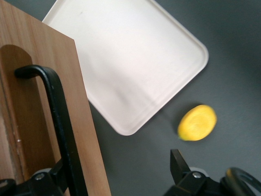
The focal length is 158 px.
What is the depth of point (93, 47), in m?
0.380
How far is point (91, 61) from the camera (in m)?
0.385
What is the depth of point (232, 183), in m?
0.085
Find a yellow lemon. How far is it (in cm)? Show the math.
Pixel: (198, 122)
Edge pixels: (182, 139), (213, 108)
Span in pixels = √((213 − 182)² + (139 − 108)²) = 44 px
Real span ≈ 8.4 cm
Distance from the camera = focal length × real span ÷ span in pixels = 158 × 8.4 ÷ 44 = 30.2 cm
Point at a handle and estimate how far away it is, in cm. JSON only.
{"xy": [61, 114], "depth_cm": 11.5}
